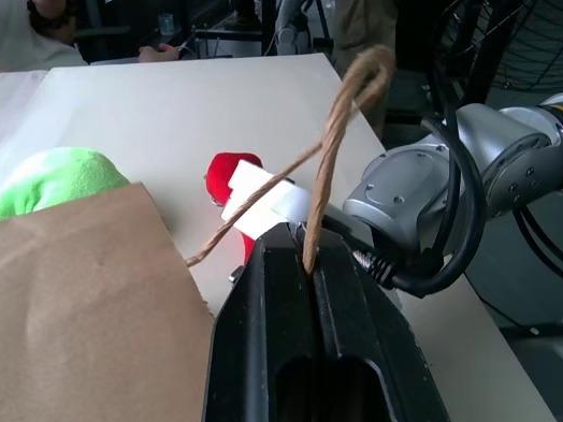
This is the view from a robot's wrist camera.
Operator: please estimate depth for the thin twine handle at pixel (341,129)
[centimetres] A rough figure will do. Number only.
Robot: 8
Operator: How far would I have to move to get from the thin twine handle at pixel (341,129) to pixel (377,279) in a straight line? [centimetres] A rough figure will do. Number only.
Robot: 11
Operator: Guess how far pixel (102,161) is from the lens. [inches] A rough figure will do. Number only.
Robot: 12
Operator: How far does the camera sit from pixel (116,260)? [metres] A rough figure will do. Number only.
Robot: 0.14
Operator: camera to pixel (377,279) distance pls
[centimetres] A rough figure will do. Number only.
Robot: 17
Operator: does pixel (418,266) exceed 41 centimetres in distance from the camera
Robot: Nope.
